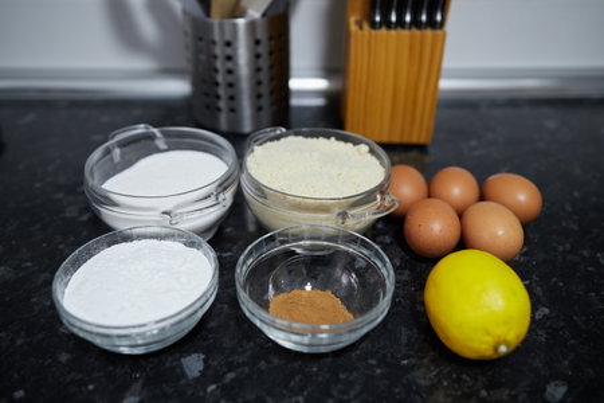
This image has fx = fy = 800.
Depth of the small glass bowl of cinnamon located at (x=314, y=286) from the viewer? [cm] Number only.
=> 62.6
How far into the scene is the clear glass bowl located at (x=142, y=331), counting from the camera? [cm] Number only.
=> 53.5
Estimate the real-world distance between the glass bowl rim located at (x=146, y=324) and the clear glass bowl located at (x=142, y=331). [cm] Number only.
=> 0.7
